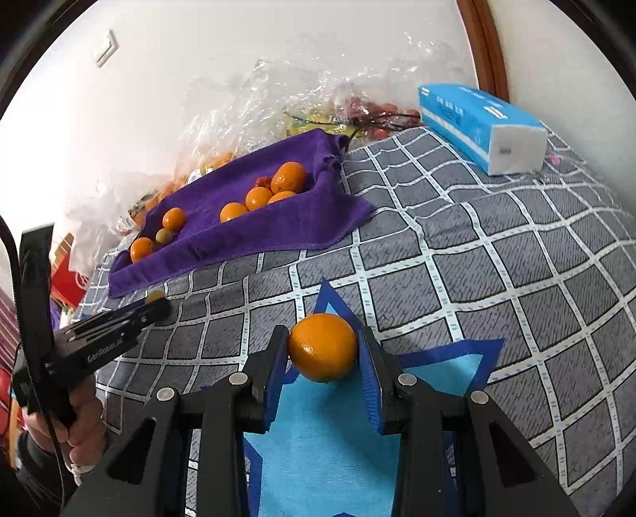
The blue tissue pack near (x=476, y=127) closer than 10 centimeters to the lens? Reply YES or NO.
Answer: NO
I need to know which of the towel near (x=254, y=223) and the orange near (x=322, y=346) is farther from the camera.
Answer: the towel
Report the depth value at the spot at (x=200, y=412). (in cm)
Answer: ~6.3 centimeters
Which is nearest the camera out of the spot at (x=315, y=247) and the spot at (x=453, y=269)?
Answer: the spot at (x=453, y=269)
Distance from camera: which is greater, the spot at (x=243, y=296) or the spot at (x=285, y=170)?
Answer: the spot at (x=285, y=170)
distance the blue tissue pack near (x=476, y=127) and the towel near (x=254, y=223)
(in cm)
Answer: ~22.0 centimeters
